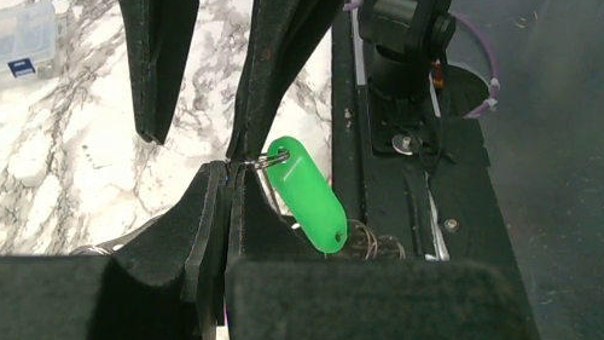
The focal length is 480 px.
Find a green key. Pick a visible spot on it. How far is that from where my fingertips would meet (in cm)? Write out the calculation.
Where the fingertips would meet: pixel (230, 176), depth: about 14.9 cm
Green key: pixel (308, 195), depth: about 17.0 cm
Forward = object depth - fingertip depth = 17.0 - 14.9 = 2.1 cm
Right of the fingertips: about 2.7 cm
Down from the fingertips: about 1.0 cm
Total distance = sqrt(forward^2 + right^2 + down^2) = sqrt(2.1^2 + 2.7^2 + 1.0^2) = 3.6 cm
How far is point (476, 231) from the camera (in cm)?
41.8
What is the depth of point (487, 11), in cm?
65.2
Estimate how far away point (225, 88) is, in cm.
58.4
